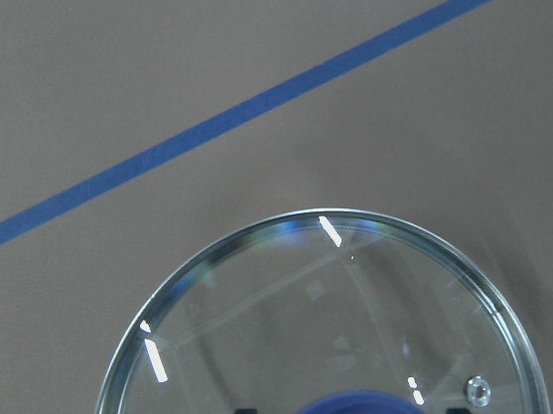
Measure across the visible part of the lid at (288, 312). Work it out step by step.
True size ≈ 16.2 cm
Opposite edges: (140, 312), (511, 312)
Apparent size = 511 - 140 = 371 px
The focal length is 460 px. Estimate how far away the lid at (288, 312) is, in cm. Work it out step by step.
Depth = focal length × true size / apparent size = 460 × 16.2 / 371 = 20.1 cm
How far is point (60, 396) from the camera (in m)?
0.221
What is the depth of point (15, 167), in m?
0.229
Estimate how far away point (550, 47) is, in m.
0.244
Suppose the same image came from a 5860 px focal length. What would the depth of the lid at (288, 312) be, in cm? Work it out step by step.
Depth = focal length × true size / apparent size = 5860 × 16.2 / 371 = 255.9 cm
